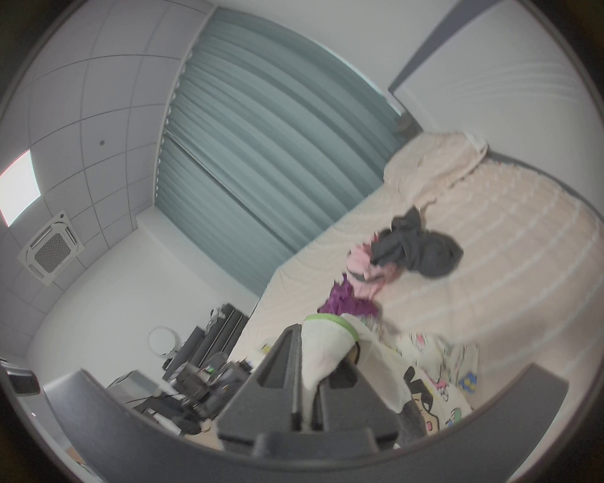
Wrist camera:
pixel 172,344 depth value (feet) = 6.3
pixel 198,129 camera range (feet) = 4.8
larger camera distance pixel 181,293 or pixel 213,343 = pixel 181,293
distance camera to pixel 225,268 (feet) = 9.2
camera-to-pixel 263,248 distance (feet) = 7.2
Distance (pixel 265,125, pixel 181,293) (feet) = 9.6
pixel 265,125 distance from viewpoint (feet) = 4.3
true distance pixel 172,344 to pixel 225,268 (feet) = 5.3
